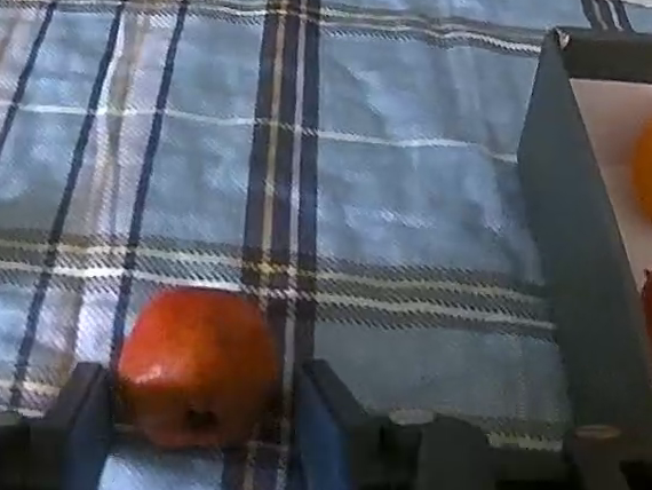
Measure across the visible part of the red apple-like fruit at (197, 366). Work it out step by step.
Actual size ≈ 3.1 cm
Edge pixels: (197, 287), (197, 448)
Size in the image = 448 − 287 = 161 px
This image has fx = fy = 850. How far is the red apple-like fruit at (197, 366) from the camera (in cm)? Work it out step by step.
Depth = focal length × actual size ÷ size in the image = 850 × 3.1 ÷ 161 = 16.4 cm
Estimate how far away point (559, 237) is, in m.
0.181
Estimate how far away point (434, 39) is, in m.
0.254
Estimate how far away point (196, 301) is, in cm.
16.2
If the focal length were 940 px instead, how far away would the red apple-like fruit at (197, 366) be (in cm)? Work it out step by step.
Depth = focal length × actual size ÷ size in the image = 940 × 3.1 ÷ 161 = 18.1 cm
